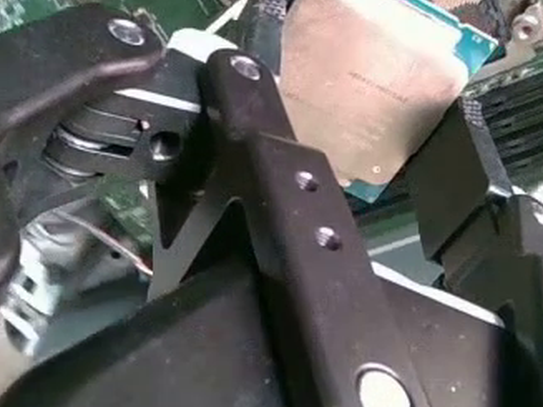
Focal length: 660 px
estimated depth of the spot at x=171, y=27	9 inches
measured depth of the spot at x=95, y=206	12 inches
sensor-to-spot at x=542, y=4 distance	8 inches
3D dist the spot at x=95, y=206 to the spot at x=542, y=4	8 inches
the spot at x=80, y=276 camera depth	13 inches
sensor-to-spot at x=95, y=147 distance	4 inches
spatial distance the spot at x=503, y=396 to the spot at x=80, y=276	11 inches
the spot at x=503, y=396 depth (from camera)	3 inches
